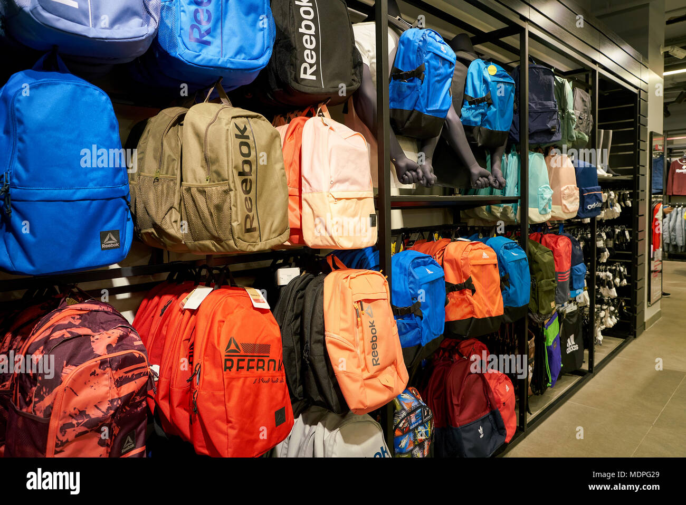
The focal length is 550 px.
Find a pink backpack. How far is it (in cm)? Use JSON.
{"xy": [336, 186], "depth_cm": 175.9}
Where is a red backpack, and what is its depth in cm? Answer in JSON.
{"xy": [80, 386], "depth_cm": 130.2}
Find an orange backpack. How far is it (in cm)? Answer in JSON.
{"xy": [238, 378], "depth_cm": 150.3}
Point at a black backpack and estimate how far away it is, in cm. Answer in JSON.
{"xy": [317, 352], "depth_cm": 174.9}
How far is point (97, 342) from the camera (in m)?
1.37
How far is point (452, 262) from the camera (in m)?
2.43
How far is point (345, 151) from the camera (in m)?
1.79
